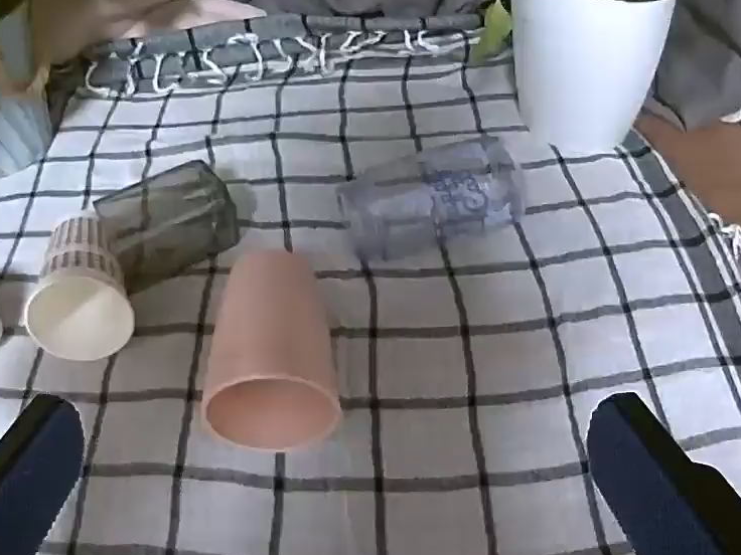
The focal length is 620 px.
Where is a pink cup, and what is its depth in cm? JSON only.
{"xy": [276, 309], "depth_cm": 34.7}
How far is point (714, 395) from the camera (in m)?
0.34
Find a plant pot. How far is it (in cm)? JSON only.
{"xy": [584, 54], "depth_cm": 44.8}
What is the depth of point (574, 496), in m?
0.31
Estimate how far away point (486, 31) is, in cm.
46.1
